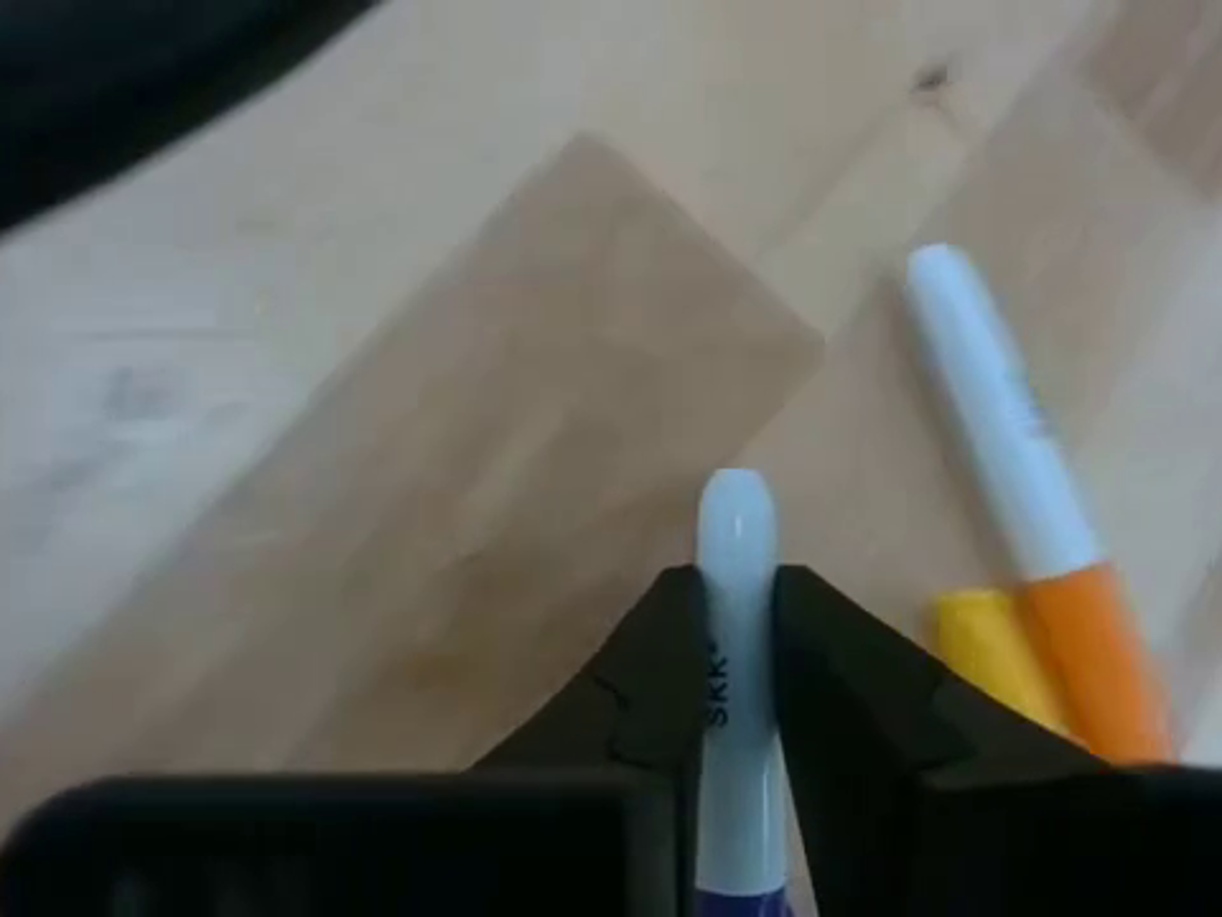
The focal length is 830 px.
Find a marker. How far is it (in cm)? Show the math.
Position in the image: (1088, 645)
Edge pixels: (998, 523), (1076, 491)
Apparent size = √((1076 − 998)² + (523 − 491)²) = 84 px
Real size ≈ 1.2 cm
Distance = focal length × real size ÷ apparent size = 830 × 1.2 ÷ 84 = 11.9 cm
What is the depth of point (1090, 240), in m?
0.138
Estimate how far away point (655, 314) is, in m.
0.113
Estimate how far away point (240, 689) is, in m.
0.092
